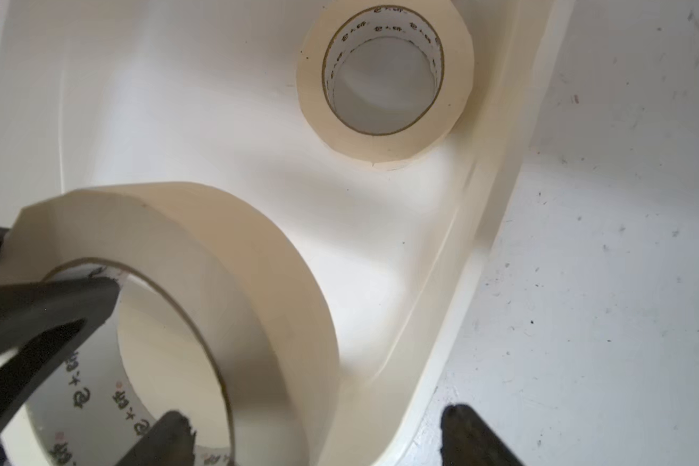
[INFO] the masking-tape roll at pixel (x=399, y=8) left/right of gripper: Right
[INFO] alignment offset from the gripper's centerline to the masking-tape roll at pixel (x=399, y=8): 0.055m right, 0.105m up
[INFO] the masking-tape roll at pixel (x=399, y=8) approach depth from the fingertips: 0.213m
